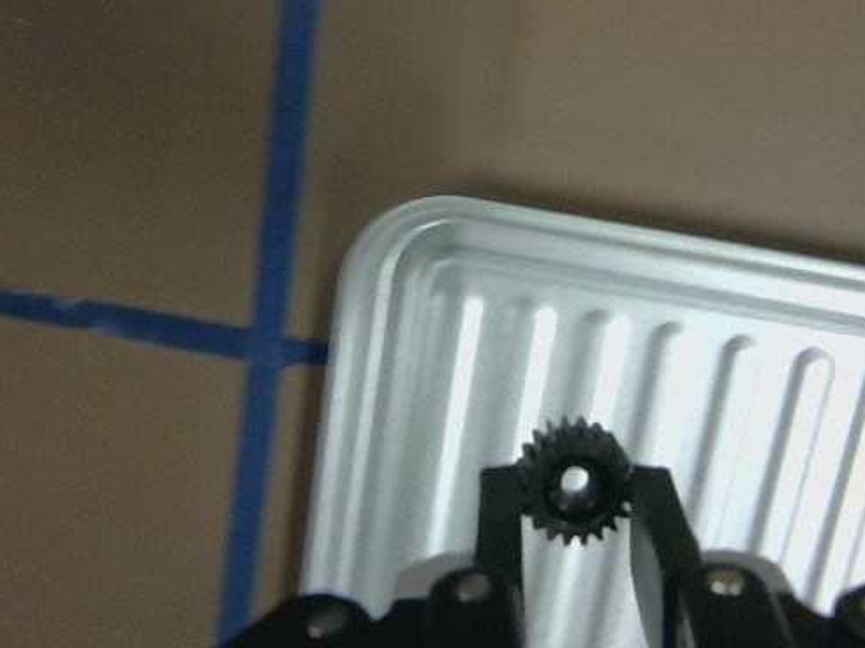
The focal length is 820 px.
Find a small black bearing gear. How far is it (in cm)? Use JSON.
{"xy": [575, 471], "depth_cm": 15.7}
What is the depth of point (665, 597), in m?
0.121
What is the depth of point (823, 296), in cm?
22.1
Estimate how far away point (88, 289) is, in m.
0.224
